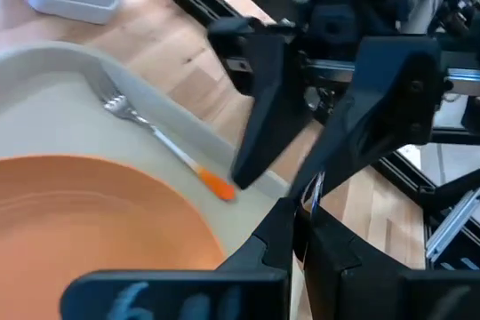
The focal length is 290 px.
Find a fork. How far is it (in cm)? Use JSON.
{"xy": [118, 105], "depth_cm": 31.5}
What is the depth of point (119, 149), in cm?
29.4
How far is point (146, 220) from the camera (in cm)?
26.4
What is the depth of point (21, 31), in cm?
29.7
